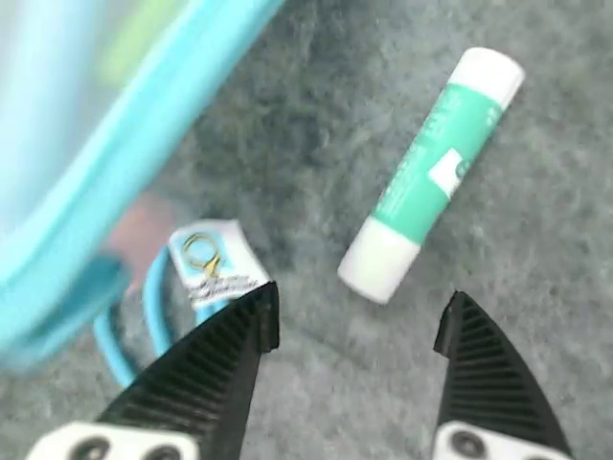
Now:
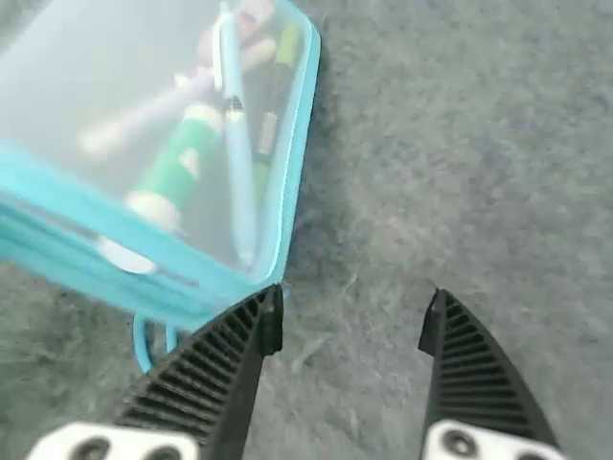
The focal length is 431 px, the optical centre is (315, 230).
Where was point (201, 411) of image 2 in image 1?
on the gripper
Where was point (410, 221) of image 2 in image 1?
[560, 139]
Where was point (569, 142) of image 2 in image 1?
out of view
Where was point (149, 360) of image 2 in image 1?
[122, 355]
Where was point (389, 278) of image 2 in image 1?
[507, 239]
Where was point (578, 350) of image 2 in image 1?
out of view
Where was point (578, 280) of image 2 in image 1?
out of view
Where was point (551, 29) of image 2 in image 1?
out of view
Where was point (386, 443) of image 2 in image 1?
out of view
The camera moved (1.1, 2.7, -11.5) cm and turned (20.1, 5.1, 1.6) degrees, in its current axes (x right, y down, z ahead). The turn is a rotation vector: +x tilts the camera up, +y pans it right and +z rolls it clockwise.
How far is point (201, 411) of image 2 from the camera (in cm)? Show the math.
In image 1: it moves with the camera, so can't triangulate
Estimated depth ≈ 8.5 cm
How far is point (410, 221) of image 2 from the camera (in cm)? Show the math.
In image 1: (560, 139)
Lens distortion: small
With the camera's turn undone = (560, 139) rotated by (-20.1, -5.1, -1.6) degrees = (508, 287)
Disparity in x = 508 - 410 = 98 px
Pixels from centre = 508 - 315 = 193 px
Depth = (focal length × move right - pixels from centre × move ahead) / disparity = (431 × 1.1 - 193 × (-11.5)) / 98 = (474.1 - (-2219.5)) / 98 = 2693.6 / 98 = 27.5 cm
